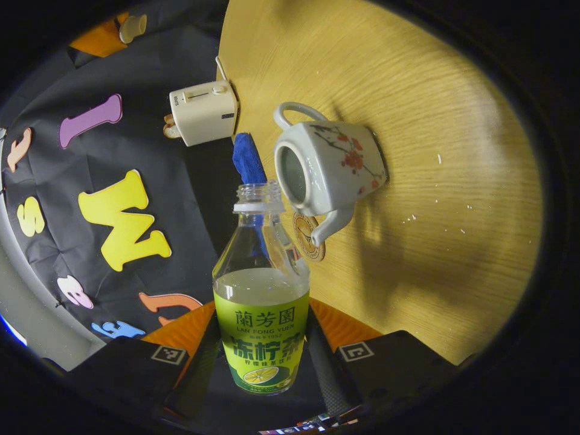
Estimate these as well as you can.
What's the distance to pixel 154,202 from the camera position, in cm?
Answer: About 50.9 centimeters.
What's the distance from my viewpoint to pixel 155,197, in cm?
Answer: About 50.7 centimeters.
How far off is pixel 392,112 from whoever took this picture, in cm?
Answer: About 9.7 centimeters.
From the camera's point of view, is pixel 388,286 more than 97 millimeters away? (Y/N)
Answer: Y.
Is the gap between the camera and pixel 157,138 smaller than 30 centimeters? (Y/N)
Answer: N.
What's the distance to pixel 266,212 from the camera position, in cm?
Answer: About 9.9 centimeters.
